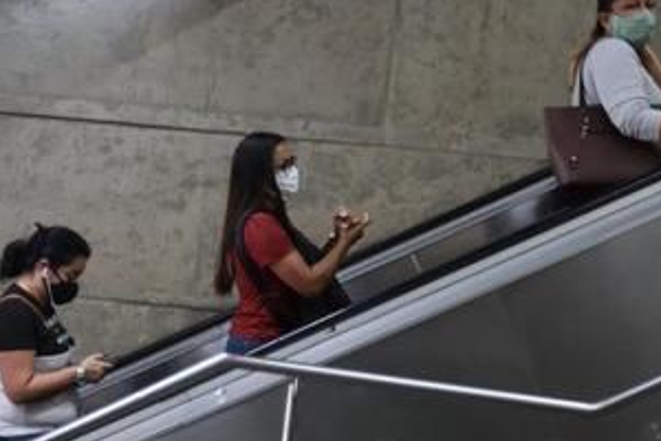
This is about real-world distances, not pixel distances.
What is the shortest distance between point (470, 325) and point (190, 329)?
2.71 m

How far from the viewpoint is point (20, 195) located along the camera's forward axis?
19.0 ft

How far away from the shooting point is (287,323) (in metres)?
3.38

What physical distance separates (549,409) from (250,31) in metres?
3.73

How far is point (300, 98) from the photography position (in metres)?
5.76

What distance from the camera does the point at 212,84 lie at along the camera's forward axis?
577 cm

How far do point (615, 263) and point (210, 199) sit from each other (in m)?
3.40

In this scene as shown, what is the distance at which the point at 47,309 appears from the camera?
347cm

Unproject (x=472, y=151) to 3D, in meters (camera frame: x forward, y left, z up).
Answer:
(5.74, -0.69, 0.34)

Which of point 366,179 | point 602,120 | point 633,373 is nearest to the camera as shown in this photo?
point 633,373

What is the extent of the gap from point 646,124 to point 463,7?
8.87 ft

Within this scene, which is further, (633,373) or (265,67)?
(265,67)

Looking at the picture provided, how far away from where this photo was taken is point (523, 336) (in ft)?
8.57

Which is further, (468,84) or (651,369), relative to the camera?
(468,84)

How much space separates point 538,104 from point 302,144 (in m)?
1.17

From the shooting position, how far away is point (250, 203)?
130 inches

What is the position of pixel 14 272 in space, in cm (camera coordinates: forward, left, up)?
(355, 100, -16)

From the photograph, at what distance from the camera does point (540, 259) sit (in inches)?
104

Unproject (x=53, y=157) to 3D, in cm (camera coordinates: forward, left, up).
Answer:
(578, 141, 32)

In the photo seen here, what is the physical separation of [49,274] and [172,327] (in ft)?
7.73

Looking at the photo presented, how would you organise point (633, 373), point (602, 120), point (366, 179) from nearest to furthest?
1. point (633, 373)
2. point (602, 120)
3. point (366, 179)

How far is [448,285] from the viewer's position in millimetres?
2747
